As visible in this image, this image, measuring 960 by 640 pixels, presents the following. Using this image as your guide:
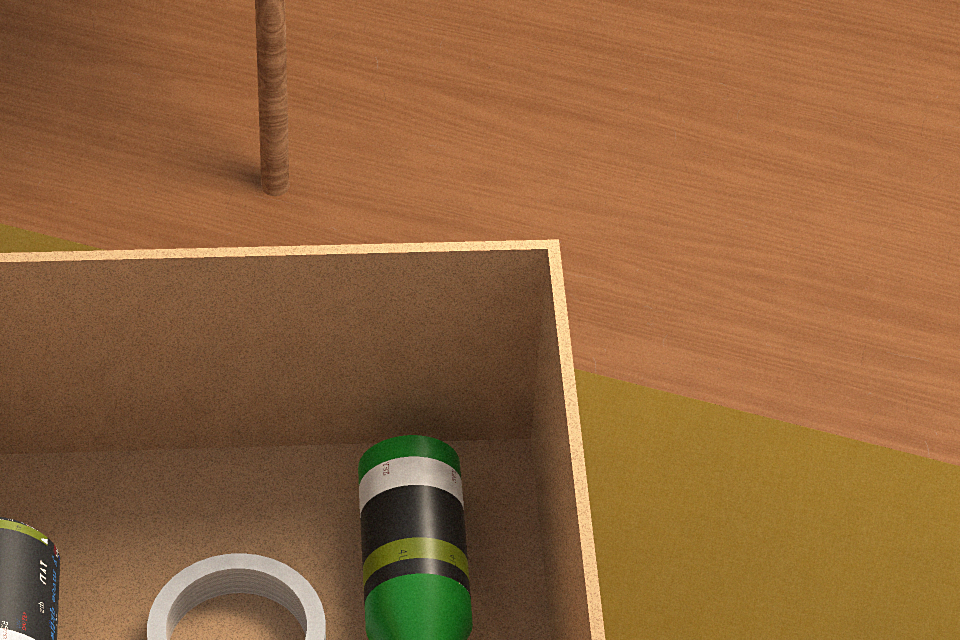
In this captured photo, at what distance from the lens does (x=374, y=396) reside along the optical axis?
1.51m

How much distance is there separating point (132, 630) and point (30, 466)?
129 millimetres

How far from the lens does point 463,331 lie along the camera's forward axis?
4.828 feet

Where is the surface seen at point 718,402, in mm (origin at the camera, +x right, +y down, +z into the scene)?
(225, 78, 2500)

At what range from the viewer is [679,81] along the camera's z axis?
2774 mm

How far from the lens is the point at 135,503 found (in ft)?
4.95

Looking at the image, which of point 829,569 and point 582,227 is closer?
point 829,569

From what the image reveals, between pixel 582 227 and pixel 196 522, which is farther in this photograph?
pixel 582 227

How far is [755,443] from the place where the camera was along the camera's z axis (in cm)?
156.1

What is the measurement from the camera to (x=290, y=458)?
1535 millimetres

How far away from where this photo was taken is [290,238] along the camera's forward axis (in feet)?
8.57

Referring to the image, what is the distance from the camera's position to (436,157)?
8.826 ft

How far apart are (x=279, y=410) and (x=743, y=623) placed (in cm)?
28.8

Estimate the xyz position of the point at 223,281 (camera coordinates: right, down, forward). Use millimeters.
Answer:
(-138, -21, 1426)

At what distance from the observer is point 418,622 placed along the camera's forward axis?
4.606 ft

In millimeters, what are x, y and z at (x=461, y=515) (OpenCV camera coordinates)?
(-10, 108, 1464)

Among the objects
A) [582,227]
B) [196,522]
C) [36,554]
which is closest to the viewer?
[36,554]

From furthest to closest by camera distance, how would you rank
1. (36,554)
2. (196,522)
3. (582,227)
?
1. (582,227)
2. (196,522)
3. (36,554)

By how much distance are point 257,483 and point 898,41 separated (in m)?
1.48

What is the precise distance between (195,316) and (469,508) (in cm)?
19.8

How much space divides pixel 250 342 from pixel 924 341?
48.24 inches

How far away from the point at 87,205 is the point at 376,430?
1.16m

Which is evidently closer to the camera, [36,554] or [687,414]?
[36,554]
